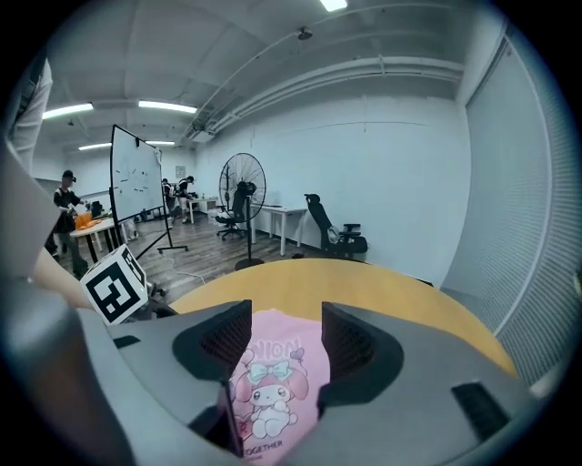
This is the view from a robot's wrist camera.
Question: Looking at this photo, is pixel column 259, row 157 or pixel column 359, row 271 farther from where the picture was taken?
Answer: Pixel column 259, row 157.

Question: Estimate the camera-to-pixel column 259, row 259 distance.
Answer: Roughly 207 centimetres.

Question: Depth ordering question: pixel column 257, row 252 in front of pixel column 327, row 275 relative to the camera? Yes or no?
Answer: No.

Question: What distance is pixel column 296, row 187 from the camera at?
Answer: Roughly 235 centimetres.

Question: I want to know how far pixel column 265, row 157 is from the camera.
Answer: Roughly 264 centimetres.

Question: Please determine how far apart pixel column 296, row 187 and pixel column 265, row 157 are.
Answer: Roughly 106 centimetres.

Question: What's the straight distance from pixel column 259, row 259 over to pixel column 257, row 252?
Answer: Roughly 30 centimetres.

